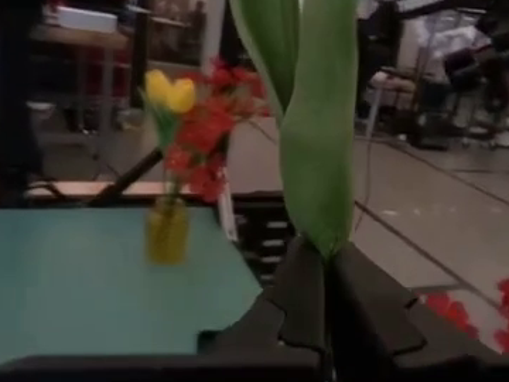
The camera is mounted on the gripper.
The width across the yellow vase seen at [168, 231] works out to 69 millimetres.
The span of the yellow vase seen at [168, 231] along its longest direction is 116 millimetres.
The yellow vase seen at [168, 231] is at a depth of 757 millimetres.
